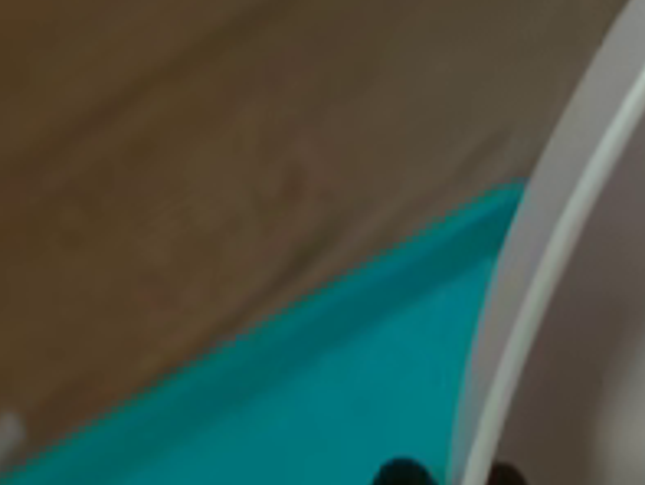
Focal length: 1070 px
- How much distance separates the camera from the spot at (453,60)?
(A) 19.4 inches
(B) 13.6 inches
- B
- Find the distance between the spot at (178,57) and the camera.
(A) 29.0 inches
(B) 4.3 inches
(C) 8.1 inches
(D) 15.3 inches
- D
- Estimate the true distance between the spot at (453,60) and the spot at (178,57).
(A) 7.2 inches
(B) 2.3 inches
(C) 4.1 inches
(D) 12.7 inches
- C
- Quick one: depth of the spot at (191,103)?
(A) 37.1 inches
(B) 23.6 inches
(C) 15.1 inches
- C
